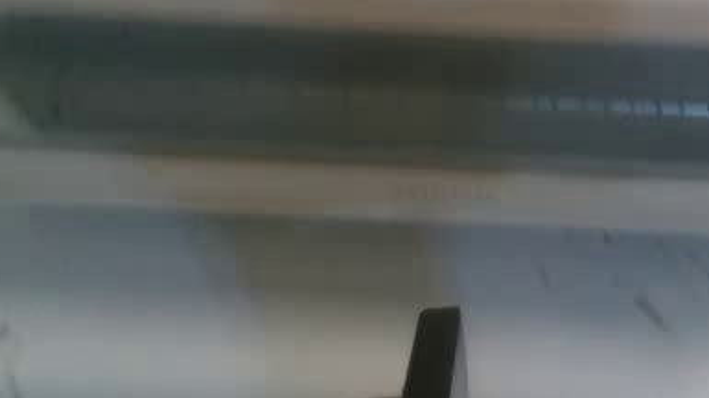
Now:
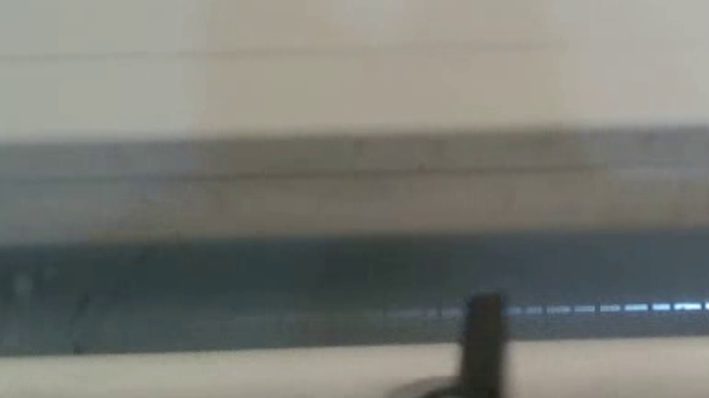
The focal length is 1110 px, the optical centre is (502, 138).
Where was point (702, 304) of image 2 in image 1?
[662, 105]
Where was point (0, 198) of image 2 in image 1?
out of view
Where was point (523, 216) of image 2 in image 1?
out of view
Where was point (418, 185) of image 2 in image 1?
out of view
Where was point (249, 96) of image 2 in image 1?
out of view
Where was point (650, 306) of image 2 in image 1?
[611, 104]
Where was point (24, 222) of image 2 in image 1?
out of view
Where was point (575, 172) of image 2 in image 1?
out of view
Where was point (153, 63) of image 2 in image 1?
out of view
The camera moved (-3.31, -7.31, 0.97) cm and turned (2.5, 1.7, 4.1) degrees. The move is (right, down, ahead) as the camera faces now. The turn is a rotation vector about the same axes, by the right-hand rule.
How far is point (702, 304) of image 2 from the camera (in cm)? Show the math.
In image 1: (662, 105)
Lens distortion: small
With the camera's turn undone = (662, 105) rotated by (-2.5, -1.7, -4.1) degrees = (627, 143)
Shift in y = 143 - 304 = -161 px
Pixels from centre = 143 - 138 = 5 px
Depth = (focal length · move down - pixels from centre · move ahead) / shift = (1110 · (-7.31) - 5 · 0.97) / (-161) = (-8114.1 - 4.85) / (-161) = -8118.95 / (-161) = 50.4 cm
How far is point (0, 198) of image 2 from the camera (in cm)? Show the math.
In image 1: out of view, so can't triangulate
Estimated depth ≈ 24.4 cm
